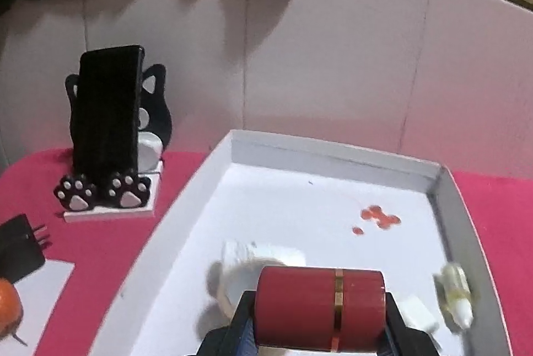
<question>Which way would you flick the black phone, left or right from the camera's view, to shrink its gap to the red cylinder near (306, 307)?</question>
<answer>Right</answer>
<question>After turning this image 90 degrees to the right, is the black phone in the top or bottom half?</question>
<answer>Top</answer>
<question>Pushing the white bottle near (458, 299) from its right side in the image, would it travel toward the edge or the middle of the photo?</question>
<answer>The middle</answer>
<question>If both sat the same distance from one lamp, which of the red cylinder near (306, 307) or the black phone would cast the larger shadow?</question>
<answer>The black phone</answer>
<question>Someone says the red cylinder near (306, 307) is farther from the camera than the black phone. Are they right?</question>
<answer>No</answer>
<question>Suppose a life-size photo of the red cylinder near (306, 307) is scaled to the real-world size of the black phone. Does it get enlarged?</question>
<answer>Yes</answer>
